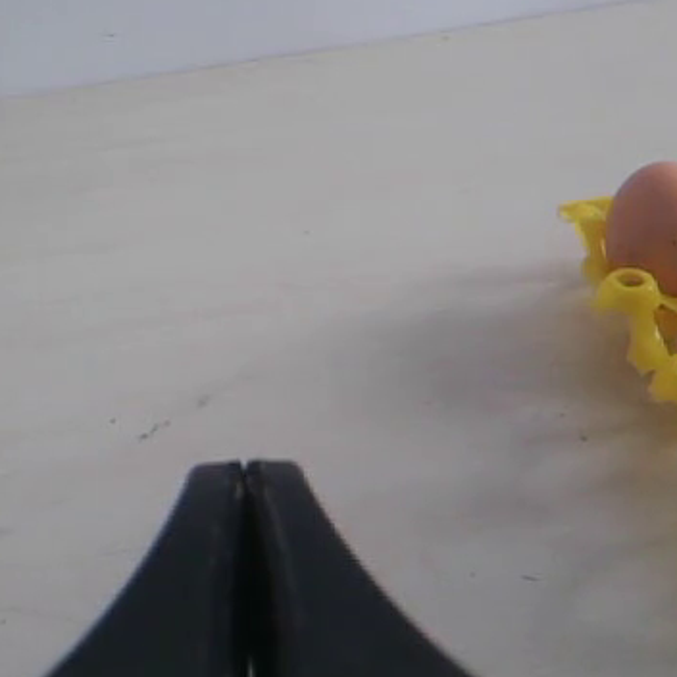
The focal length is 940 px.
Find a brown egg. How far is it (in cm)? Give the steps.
Pixel: (666, 231)
Endpoints: (667, 162), (667, 293)
Span in pixels = 293 - 162 = 131 px
True span ~ 4.8 cm
Depth = focal length * true span / span in pixels = 940 * 4.8 / 131 = 34.4 cm
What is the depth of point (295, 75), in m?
0.648
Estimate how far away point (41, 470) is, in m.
0.355
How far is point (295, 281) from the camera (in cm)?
43.6
